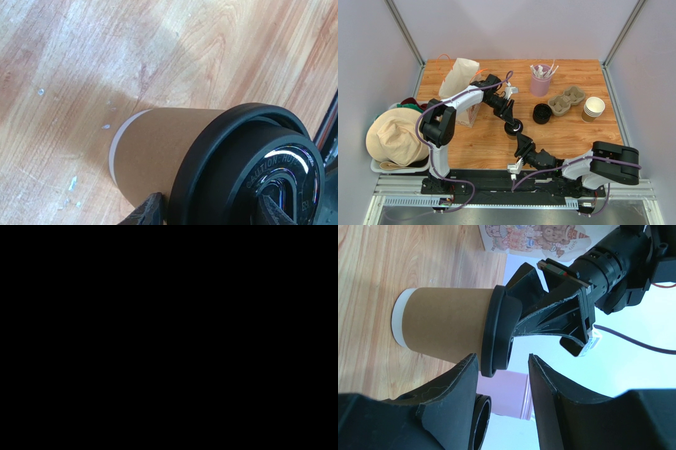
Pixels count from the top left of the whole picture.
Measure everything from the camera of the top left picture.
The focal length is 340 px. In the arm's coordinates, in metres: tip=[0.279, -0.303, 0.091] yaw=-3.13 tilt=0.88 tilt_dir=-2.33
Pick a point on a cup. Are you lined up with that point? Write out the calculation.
Cup: pixel (161, 147)
Spot straight below the gripper: (209, 206)
Offset right in the image ≈ -0.008 m
Offset up in the image ≈ 0.022 m
Image right, in the arm's axes = (cos(yaw), sin(yaw)) = (cos(-3.13), sin(-3.13)) = (-1.000, -0.012)
Image up, in the arm's axes = (-sin(yaw), cos(yaw)) = (0.012, -1.000)
Move = offset right × image right + offset up × image up = -0.008 × (-1.000, -0.012) + 0.022 × (0.012, -1.000) = (0.008, -0.022) m
New position = tip + move = (0.279, -0.303) + (0.008, -0.022) = (0.287, -0.325) m
Distance to move = √(0.008² + (-0.022)²) = 0.023 m
Lined up (within 0.02 m)? 0.023 ≥ 0.02, so no
